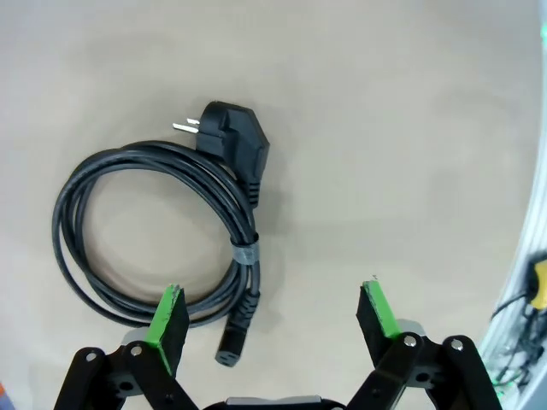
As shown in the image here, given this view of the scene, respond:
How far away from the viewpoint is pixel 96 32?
0.166m

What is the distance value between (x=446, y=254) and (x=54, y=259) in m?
0.326

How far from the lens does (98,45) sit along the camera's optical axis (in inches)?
6.65

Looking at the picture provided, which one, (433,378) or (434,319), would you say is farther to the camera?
(434,319)

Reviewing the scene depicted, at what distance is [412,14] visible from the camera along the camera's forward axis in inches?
6.87

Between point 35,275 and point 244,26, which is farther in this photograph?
point 35,275

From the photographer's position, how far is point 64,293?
219 mm

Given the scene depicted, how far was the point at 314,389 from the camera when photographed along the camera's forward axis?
26.1 cm

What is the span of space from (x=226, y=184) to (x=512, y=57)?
26.0 centimetres

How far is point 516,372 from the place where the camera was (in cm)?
43.0

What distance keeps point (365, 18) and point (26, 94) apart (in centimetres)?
25.6

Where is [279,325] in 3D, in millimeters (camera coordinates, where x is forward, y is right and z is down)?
(236, 6, 92)

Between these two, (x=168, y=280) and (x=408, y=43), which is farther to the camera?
(x=168, y=280)

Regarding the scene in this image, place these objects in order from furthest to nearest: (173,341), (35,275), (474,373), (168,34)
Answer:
1. (35,275)
2. (168,34)
3. (173,341)
4. (474,373)

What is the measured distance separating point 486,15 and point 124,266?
35.6cm

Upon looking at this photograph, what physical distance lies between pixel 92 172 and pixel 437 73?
24.5 cm

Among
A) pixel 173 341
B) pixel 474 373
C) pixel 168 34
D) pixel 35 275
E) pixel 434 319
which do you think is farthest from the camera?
pixel 434 319

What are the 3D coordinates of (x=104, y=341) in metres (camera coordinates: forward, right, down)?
(0.234, -0.152, 0.118)

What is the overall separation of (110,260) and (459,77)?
29.9 cm

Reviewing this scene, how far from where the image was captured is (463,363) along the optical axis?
78 mm

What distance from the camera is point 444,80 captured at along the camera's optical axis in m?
0.189

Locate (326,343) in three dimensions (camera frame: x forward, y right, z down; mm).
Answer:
(244, 46, 113)

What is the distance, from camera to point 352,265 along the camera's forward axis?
0.735 ft
